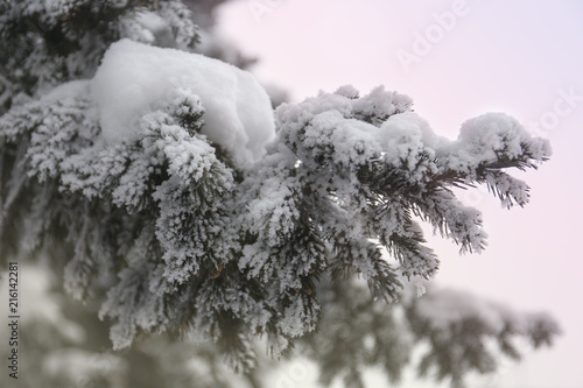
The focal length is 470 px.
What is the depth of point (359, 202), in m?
0.367
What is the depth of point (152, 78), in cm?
45.6
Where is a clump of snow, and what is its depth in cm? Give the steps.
Location: (161, 82)
Endpoints: (96, 75), (273, 119)
Apparent size = sqrt((273 - 96)**2 + (119 - 75)**2) = 182 px
Real size ~ 18.0 cm
Depth = focal length * real size / apparent size = 470 * 18.0 / 182 = 46.5 cm
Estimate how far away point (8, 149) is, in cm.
52.2
